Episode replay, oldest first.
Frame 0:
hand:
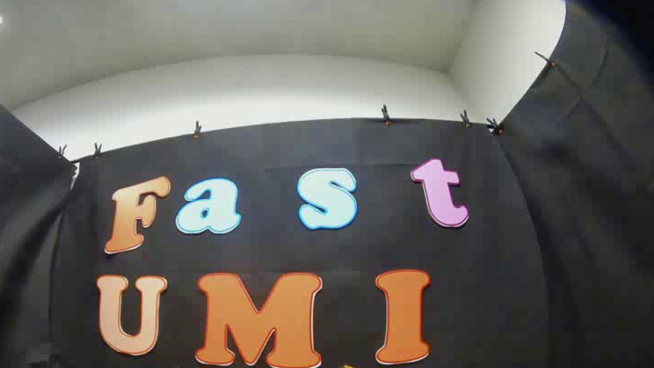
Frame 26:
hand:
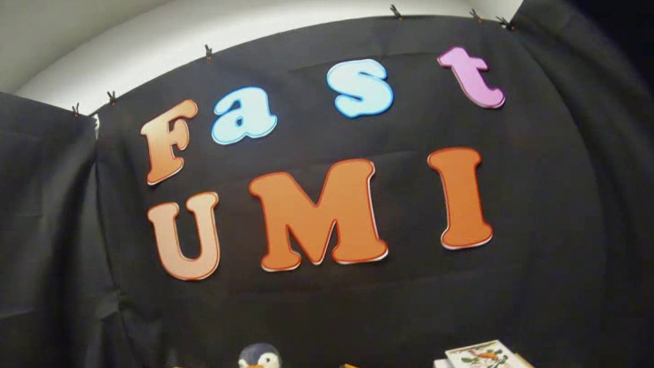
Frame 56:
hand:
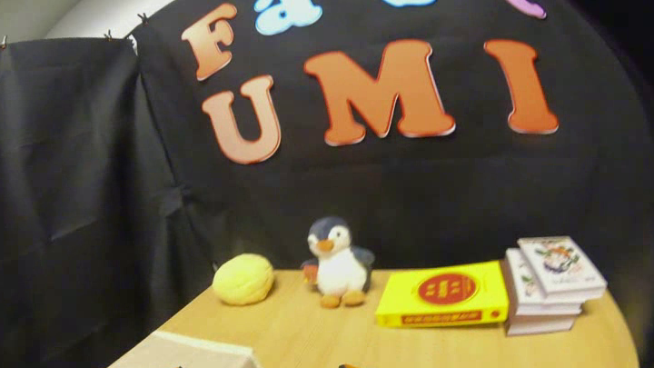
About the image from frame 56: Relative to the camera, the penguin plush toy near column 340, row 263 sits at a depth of 68.0 centimetres.
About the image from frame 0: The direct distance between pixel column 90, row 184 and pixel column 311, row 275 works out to 110.4 centimetres.
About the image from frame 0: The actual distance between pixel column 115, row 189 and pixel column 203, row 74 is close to 143.7 centimetres.
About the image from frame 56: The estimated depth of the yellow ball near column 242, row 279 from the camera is 69.4 centimetres.
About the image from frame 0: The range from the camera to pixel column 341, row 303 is 76.4 centimetres.
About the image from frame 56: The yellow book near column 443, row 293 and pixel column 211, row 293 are 65.4 centimetres apart.
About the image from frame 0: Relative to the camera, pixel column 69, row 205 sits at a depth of 99.0 centimetres.
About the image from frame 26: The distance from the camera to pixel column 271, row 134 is 92.7 centimetres.
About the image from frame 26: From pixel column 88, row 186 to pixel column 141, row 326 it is 74.8 centimetres.
